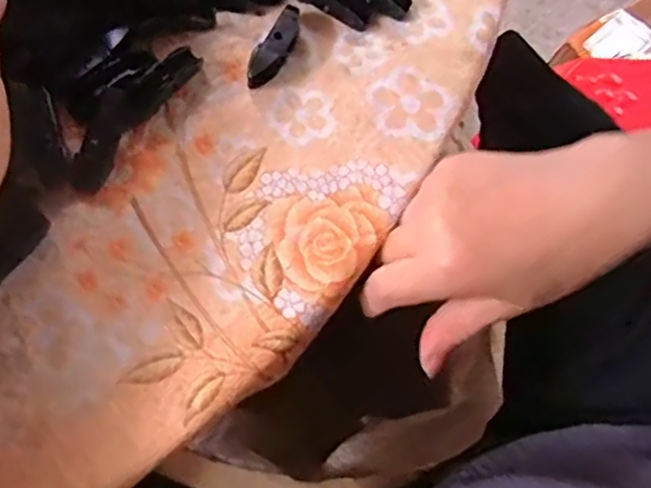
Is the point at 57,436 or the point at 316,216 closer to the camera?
the point at 57,436

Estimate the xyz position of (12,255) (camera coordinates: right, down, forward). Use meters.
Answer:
(-0.146, 0.006, 0.287)

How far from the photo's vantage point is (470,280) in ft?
0.993

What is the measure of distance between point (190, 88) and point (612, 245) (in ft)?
0.697

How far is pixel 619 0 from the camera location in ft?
4.470

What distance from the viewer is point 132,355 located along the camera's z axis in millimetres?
296

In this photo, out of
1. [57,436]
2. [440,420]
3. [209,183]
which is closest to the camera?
[57,436]

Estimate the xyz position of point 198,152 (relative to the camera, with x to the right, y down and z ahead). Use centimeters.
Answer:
(-6.6, -4.7, 32.7)

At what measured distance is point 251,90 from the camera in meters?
0.341

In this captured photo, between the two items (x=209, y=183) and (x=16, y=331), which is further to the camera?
(x=209, y=183)

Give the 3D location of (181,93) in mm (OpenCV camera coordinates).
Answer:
(-78, -81, 335)

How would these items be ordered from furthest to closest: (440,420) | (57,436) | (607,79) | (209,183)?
1. (607,79)
2. (440,420)
3. (209,183)
4. (57,436)

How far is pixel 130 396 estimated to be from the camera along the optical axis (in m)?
0.292

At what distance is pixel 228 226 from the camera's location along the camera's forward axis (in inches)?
12.60

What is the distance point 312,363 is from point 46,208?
304mm

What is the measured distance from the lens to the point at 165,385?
0.970 ft

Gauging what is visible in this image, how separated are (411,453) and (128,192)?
279mm

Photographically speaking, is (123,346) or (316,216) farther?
(316,216)

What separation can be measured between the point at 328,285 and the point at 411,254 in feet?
0.137

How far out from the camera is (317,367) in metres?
0.559

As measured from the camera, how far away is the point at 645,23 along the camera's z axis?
109.4 centimetres

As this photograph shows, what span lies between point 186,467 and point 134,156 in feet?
0.926

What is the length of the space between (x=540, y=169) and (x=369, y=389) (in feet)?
0.967
